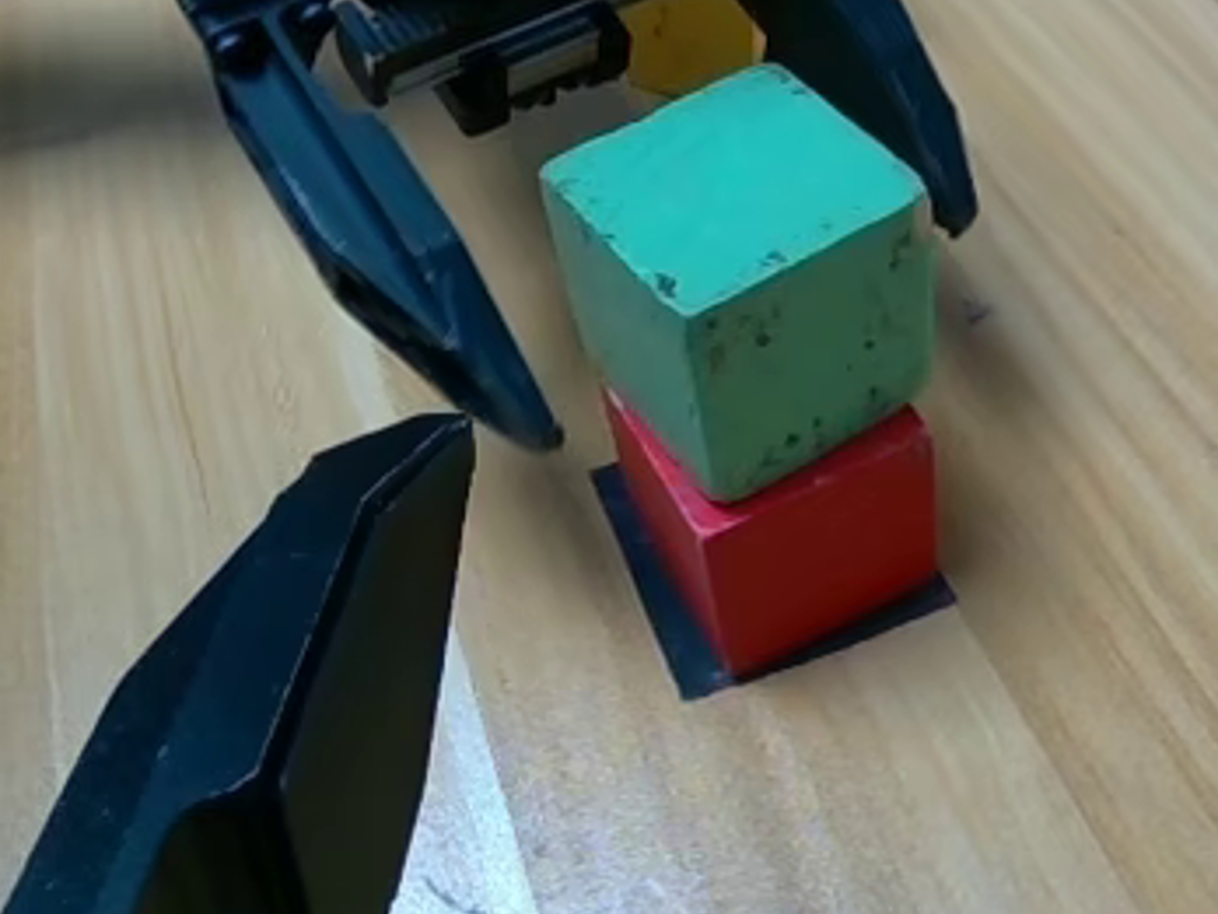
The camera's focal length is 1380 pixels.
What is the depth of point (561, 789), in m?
0.217
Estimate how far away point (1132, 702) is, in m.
0.217
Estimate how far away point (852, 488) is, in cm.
20.8
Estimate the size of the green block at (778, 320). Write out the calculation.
Physical size ≈ 5.6 cm
Endpoints: (676, 99), (836, 446)
Size in the image = √((836 − 676)² + (446 − 99)²) = 382 px
